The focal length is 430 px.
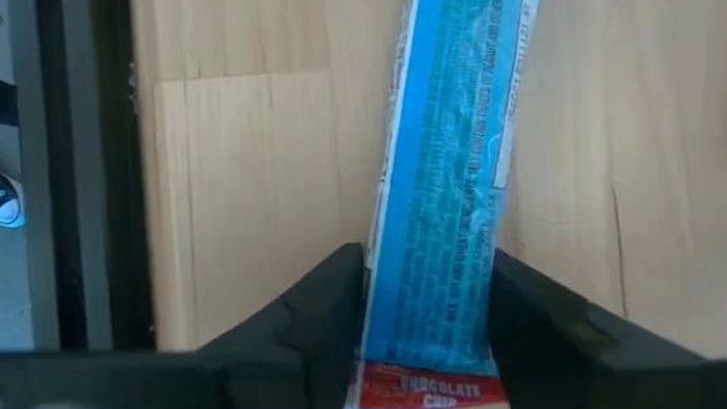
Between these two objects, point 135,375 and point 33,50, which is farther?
point 33,50

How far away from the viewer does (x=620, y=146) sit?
10.0cm

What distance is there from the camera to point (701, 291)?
10.0 cm

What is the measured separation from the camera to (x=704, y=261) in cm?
10.0

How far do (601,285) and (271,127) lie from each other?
88 millimetres

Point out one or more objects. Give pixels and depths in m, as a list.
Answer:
- blue granola bar (443, 160): 0.088 m
- black frame rail (76, 160): 0.096 m

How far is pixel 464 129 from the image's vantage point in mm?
88

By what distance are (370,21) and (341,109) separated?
0.022 meters

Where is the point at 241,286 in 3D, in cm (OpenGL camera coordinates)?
(-2.8, -1.9, -10.1)

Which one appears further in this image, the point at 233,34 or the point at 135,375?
the point at 233,34

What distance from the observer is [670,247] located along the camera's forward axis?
10.0cm

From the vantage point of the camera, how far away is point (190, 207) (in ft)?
0.331

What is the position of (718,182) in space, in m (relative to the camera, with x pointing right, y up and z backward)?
(0.087, 0.005, -0.100)

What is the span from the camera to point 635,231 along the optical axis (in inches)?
3.95

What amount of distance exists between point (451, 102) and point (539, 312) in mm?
45

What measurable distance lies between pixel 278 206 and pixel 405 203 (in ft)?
0.103

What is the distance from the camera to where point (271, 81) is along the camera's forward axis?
0.101 meters
